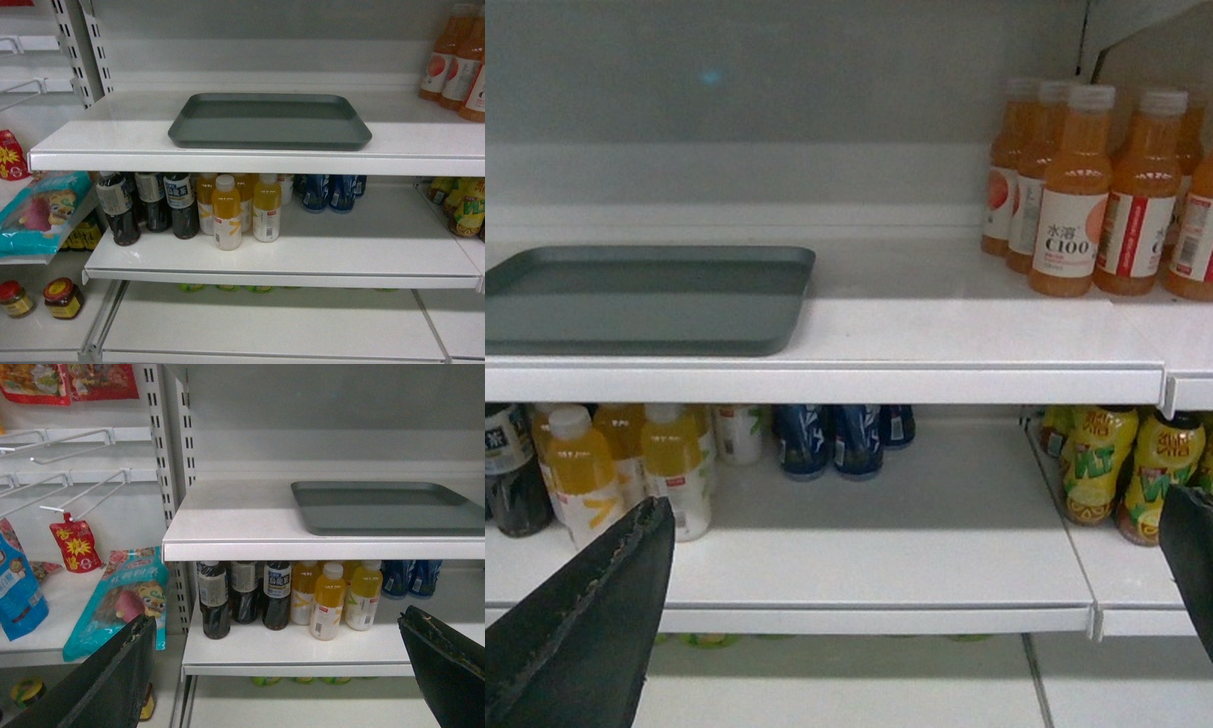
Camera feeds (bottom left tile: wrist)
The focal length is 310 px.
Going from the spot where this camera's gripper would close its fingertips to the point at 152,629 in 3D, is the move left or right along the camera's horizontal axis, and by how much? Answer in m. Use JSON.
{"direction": "left", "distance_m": 0.043}

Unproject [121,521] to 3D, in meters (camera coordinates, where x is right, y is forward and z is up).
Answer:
(-0.356, 0.872, 0.084)

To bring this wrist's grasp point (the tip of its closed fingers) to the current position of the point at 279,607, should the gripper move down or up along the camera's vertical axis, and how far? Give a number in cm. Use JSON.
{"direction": "down", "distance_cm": 11.1}

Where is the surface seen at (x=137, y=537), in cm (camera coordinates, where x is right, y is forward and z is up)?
(-32.1, 90.0, 4.0)

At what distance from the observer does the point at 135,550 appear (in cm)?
90.6

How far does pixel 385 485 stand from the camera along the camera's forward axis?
0.727 meters

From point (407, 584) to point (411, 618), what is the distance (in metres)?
0.829

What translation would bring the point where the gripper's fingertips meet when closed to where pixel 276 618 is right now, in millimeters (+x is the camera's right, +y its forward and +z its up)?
(62, 631, -139)

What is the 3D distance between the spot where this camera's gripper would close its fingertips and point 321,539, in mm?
424

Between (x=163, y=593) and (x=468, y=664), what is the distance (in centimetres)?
71.3

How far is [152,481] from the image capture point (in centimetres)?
80.7

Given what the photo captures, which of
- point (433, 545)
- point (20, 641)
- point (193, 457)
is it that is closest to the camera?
point (433, 545)

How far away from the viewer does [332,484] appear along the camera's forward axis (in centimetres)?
72.7

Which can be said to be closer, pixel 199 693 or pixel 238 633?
pixel 238 633

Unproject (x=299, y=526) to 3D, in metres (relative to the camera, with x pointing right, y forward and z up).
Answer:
(0.096, 0.555, 0.044)

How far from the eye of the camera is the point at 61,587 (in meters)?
0.817

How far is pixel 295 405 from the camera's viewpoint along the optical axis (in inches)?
28.80

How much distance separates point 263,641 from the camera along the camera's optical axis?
71.8cm

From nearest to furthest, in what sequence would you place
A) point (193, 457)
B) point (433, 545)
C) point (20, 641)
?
point (433, 545) → point (20, 641) → point (193, 457)

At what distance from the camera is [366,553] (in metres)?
0.507

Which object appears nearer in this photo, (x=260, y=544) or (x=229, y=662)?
(x=260, y=544)

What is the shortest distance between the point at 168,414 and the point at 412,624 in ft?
2.596

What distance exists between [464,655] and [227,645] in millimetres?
669

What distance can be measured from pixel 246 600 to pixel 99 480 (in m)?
0.489

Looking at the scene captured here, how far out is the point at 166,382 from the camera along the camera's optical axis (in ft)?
2.350

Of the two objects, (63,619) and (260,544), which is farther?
(63,619)

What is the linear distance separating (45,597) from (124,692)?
33.51 inches
